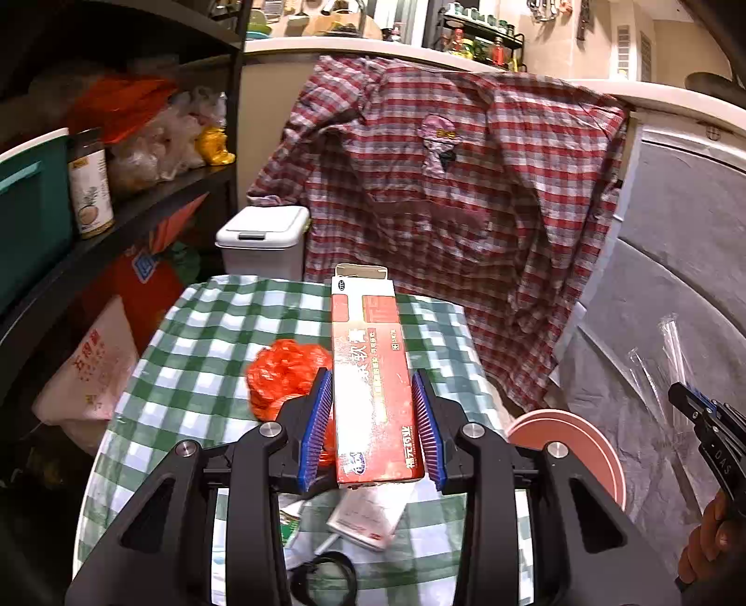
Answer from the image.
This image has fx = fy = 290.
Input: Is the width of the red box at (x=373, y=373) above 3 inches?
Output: nope
